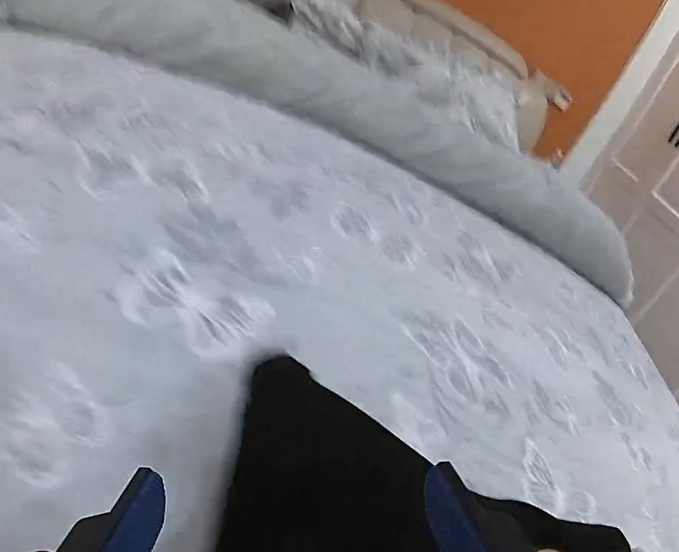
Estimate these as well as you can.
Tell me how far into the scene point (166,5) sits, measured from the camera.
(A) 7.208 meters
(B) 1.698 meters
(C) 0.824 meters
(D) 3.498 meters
(C)

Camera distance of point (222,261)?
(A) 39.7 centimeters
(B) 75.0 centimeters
(A)

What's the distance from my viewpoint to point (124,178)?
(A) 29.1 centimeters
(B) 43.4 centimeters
(B)

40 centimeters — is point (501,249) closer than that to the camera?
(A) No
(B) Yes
(A)

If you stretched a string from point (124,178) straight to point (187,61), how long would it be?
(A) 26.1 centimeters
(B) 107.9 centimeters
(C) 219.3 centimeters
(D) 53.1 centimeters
(D)

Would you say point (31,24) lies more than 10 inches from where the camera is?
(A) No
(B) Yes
(B)

